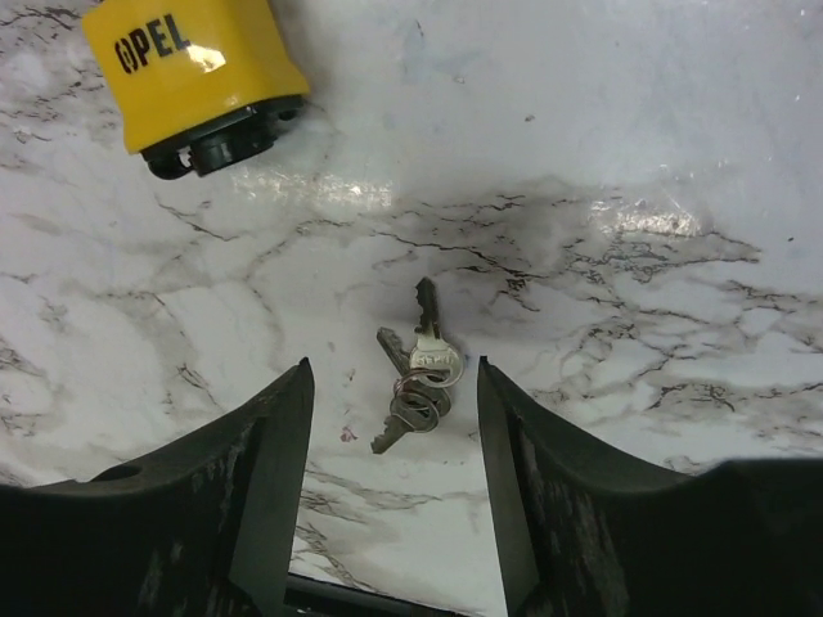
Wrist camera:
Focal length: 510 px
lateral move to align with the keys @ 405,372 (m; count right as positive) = +0.003
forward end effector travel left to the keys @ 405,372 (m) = 0.020
